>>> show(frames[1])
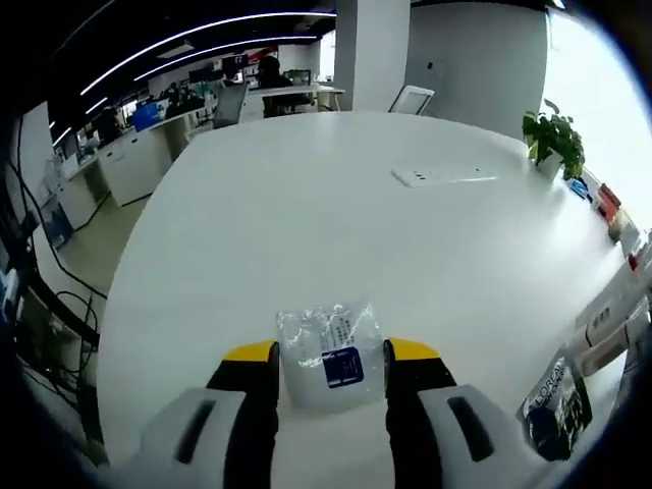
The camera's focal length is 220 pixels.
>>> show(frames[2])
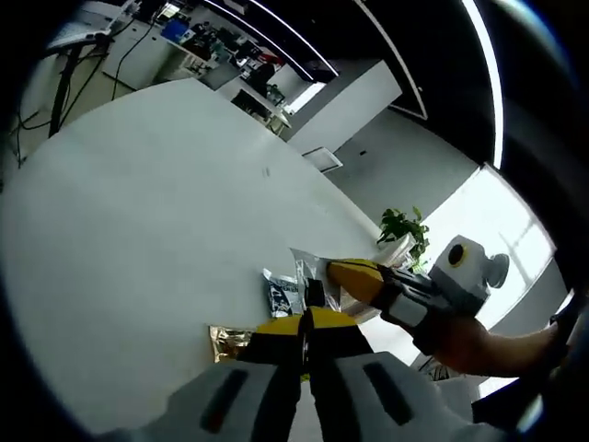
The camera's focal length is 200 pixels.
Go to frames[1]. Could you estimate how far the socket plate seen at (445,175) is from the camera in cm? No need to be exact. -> ~35 cm
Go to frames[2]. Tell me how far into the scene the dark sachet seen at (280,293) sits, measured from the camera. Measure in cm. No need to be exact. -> ~26 cm
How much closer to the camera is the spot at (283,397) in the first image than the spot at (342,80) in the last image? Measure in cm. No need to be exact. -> 231 cm
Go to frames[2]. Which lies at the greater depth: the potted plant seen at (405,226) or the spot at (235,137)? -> The potted plant seen at (405,226)
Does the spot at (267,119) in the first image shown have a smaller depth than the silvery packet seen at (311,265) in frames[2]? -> No
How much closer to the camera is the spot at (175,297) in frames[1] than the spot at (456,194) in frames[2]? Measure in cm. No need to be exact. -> 189 cm
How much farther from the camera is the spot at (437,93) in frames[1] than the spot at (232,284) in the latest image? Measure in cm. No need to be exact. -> 194 cm
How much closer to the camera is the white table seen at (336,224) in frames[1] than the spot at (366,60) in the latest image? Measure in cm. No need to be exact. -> 202 cm
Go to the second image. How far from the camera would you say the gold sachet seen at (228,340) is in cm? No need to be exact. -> ~16 cm
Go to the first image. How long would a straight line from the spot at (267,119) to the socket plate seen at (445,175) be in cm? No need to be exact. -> ~62 cm
